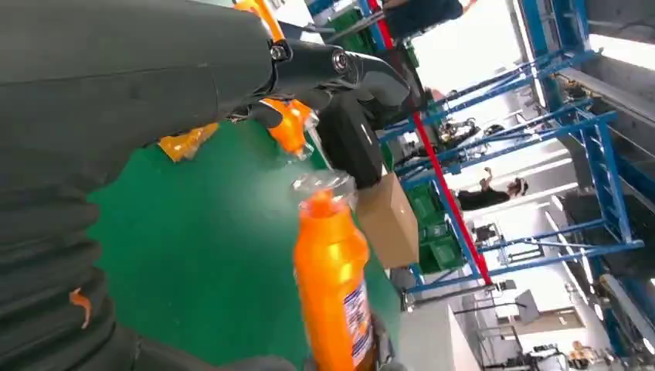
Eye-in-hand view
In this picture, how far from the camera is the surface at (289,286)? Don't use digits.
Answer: fifty-eight centimetres
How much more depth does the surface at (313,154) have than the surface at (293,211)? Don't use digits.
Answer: twenty centimetres
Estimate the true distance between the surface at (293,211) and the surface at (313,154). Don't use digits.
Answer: twenty-four centimetres
